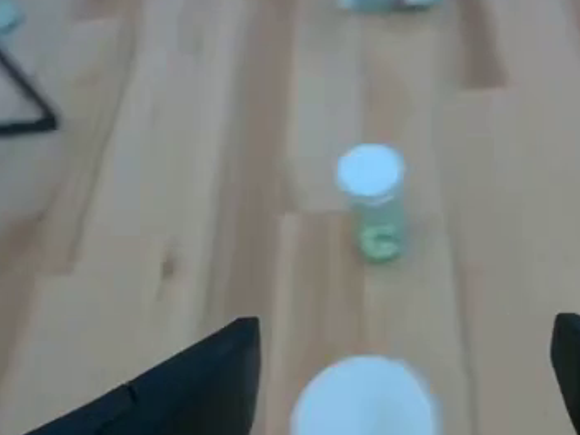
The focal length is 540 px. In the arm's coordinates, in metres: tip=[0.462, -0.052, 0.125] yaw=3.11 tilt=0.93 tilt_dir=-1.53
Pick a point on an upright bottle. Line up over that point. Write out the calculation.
Upright bottle: pixel (364, 429)
Where the gripper would land: (409, 425)
Error right in the picture ≈ -0.014 m
Error up in the picture ≈ 0.000 m
Picture right, in the arm's axes = (cos(yaw), sin(yaw)) = (cos(3.11), sin(3.11)) = (-1.000, 0.032)
Picture up, in the arm's axes = (-sin(yaw), cos(yaw)) = (-0.032, -1.000)
Move = error right × picture right + error up × picture up = -0.014 × (-1.000, 0.032) + 0.000 × (-0.032, -1.000) = (0.014, 0.000) m
Goal = tip + move = (0.462, -0.052) + (0.014, 0.000) = (0.476, -0.052) m
Length of the move = √(0.014² + 0.000²) = 0.014 m
Lined up to begin with (within 0.02 m)? 0.014 < 0.02, so yes
